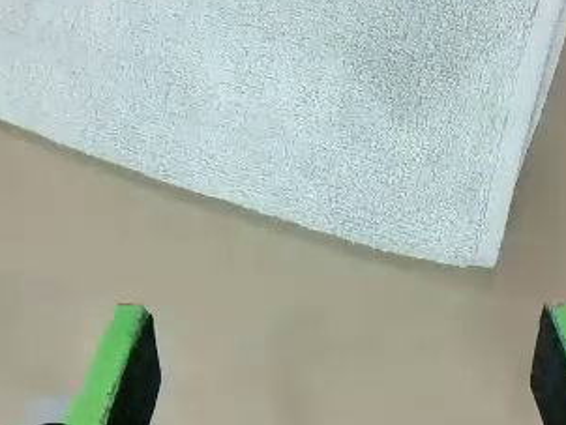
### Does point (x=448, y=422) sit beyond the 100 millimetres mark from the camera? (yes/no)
Yes.

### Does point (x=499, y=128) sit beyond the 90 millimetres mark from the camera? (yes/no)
Yes.

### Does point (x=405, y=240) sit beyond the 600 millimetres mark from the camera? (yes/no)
No.

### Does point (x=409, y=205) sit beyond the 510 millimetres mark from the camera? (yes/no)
No.

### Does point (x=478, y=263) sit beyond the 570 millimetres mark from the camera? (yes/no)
No.

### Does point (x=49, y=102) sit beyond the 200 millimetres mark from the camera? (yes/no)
Yes.

